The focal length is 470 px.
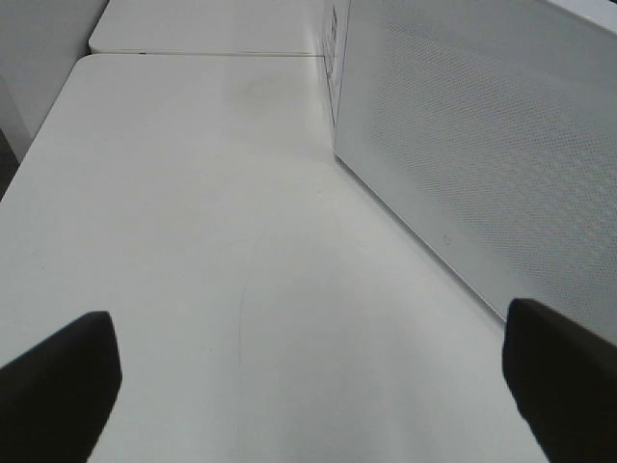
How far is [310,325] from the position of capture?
1.339 ft

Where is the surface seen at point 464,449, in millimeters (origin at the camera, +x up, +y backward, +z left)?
(-172, -345, -113)

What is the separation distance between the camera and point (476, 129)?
0.35m

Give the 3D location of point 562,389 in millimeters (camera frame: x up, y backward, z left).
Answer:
(-36, -97, -51)

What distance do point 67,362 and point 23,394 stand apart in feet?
0.04

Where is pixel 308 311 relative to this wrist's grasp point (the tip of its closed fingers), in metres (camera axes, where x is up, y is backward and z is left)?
(-0.057, -0.297, -0.002)

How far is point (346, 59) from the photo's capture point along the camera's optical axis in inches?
18.00

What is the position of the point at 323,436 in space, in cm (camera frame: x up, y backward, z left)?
(-16.3, -34.7, -1.2)

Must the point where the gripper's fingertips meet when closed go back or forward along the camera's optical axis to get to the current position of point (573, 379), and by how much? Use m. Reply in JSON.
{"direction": "back", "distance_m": 0.027}

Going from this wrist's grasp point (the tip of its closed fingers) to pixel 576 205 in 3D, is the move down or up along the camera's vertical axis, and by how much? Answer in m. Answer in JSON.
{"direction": "up", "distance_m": 0.035}

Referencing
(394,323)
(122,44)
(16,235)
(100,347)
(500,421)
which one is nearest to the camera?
(100,347)

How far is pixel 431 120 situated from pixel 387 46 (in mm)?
73

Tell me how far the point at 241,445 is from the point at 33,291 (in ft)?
0.75

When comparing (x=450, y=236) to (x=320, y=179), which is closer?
(x=450, y=236)

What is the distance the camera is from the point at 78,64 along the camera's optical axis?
0.67 metres

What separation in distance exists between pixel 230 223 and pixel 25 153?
0.29 m

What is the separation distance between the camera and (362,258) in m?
0.46

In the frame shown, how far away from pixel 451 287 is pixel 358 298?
88 millimetres

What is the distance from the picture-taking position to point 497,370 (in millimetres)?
387

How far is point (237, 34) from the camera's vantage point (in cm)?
74.9

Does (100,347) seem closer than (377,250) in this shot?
Yes

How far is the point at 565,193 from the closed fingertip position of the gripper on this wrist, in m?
0.25

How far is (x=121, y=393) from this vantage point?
0.36 metres

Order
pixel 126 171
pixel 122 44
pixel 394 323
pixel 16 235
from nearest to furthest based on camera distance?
pixel 394 323
pixel 16 235
pixel 126 171
pixel 122 44

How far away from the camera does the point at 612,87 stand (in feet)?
0.84

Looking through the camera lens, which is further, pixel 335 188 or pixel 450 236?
pixel 335 188

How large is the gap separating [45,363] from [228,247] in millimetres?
372
